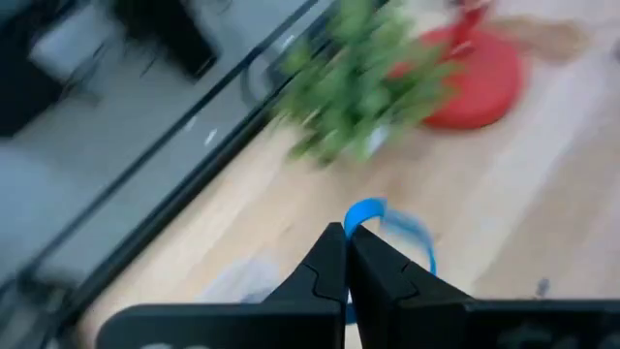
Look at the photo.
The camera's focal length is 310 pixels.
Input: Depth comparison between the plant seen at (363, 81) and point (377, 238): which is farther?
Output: The plant seen at (363, 81), I'd say.
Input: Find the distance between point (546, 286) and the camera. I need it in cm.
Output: It's 26.9 cm away.
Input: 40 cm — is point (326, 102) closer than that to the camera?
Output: yes
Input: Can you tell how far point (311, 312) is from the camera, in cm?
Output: Point (311, 312) sits about 3.5 cm away.
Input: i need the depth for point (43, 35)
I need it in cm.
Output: Approximately 175.9 cm.
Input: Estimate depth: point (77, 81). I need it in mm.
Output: 2067 mm, roughly.
